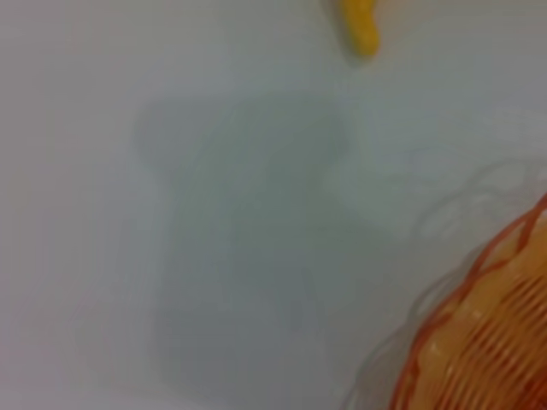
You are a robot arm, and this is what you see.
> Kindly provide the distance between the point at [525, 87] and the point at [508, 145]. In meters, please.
0.036
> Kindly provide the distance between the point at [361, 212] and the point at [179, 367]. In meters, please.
0.127
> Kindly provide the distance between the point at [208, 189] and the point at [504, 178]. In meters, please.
0.161
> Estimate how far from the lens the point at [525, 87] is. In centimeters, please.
28.9
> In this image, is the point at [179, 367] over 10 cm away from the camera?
Yes.
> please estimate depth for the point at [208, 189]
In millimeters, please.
303
